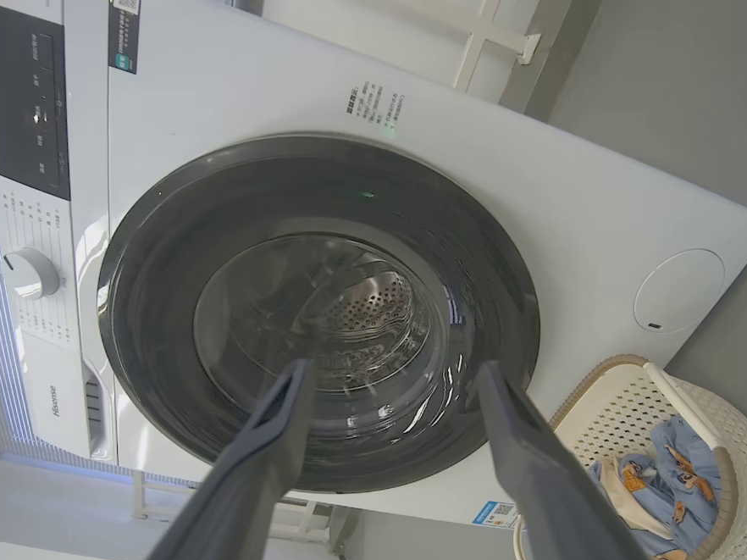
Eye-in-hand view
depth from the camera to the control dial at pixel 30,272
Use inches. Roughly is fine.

Somewhere near 17 in.

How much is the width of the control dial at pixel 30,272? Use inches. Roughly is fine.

roughly 2 in

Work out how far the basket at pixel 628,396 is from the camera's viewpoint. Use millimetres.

It's roughly 504 mm from the lens.

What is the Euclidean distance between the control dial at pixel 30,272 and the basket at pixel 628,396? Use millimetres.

Somewhere around 677 mm.

